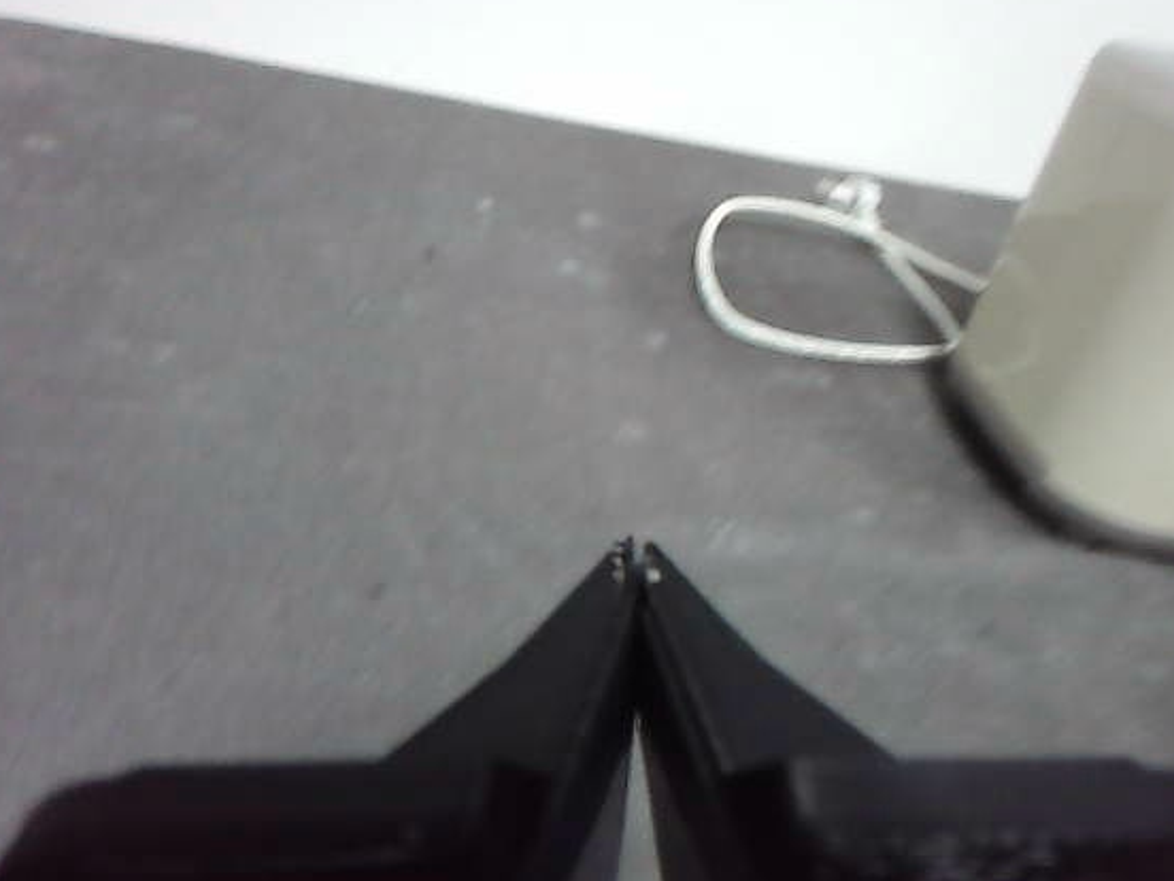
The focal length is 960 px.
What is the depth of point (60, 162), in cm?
50.9
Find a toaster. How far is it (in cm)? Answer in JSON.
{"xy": [1151, 316], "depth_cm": 36.5}
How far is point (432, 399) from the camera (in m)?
0.404
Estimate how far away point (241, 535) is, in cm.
31.5
